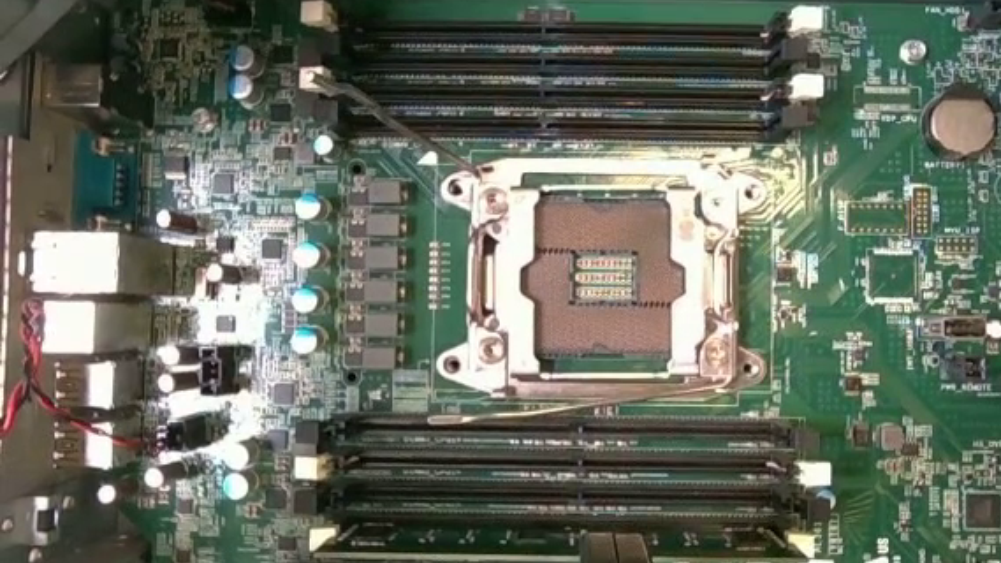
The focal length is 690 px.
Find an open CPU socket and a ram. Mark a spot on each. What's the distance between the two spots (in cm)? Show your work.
Open CPU socket: at (599, 277), depth ~ 21.9 cm
Ram: at (493, 535), depth ~ 20.4 cm
Offset in the image plane ~ 8.3 cm
Depth offset = 21.9 - 20.4 = 1.5 cm
Straight-line distance = sqrt(offset in the image plane**2 + depth offset**2) = sqrt(8.3**2 + 1.5**2) = 8.4 cm
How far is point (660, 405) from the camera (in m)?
0.218
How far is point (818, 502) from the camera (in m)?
0.201
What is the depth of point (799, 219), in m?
0.221
